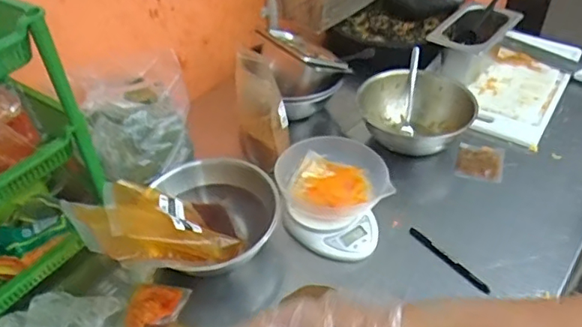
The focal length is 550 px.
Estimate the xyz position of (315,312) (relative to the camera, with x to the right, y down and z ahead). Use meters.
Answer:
(0.016, 0.098, 0.359)

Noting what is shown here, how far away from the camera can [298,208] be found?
0.756 m

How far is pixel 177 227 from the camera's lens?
2.215 ft

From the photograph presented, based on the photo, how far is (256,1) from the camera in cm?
112.7

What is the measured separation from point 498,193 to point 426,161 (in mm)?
121

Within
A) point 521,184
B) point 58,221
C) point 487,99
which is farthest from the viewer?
point 487,99

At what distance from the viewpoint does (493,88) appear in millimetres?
1012

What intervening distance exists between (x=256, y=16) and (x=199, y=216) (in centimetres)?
53.6

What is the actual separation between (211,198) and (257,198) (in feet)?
0.220

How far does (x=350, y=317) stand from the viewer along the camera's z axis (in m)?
0.358

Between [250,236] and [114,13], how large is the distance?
0.419 m

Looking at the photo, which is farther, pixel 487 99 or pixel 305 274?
pixel 487 99

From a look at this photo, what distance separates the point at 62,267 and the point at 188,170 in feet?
0.692

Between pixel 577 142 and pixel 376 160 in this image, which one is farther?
pixel 577 142

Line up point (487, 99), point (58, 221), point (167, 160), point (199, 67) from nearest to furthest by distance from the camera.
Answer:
point (58, 221) < point (167, 160) < point (487, 99) < point (199, 67)

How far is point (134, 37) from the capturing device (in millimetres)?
912

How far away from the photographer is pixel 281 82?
0.966 meters

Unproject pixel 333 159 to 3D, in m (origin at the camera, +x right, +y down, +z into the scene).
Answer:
(0.065, -0.006, 0.837)

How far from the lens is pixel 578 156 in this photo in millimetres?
917

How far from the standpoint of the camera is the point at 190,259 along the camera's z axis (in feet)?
2.218

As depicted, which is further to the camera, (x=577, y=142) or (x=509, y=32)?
(x=509, y=32)

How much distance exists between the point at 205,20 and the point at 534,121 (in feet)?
2.058

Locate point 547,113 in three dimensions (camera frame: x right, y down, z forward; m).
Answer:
(0.454, -0.088, 0.972)
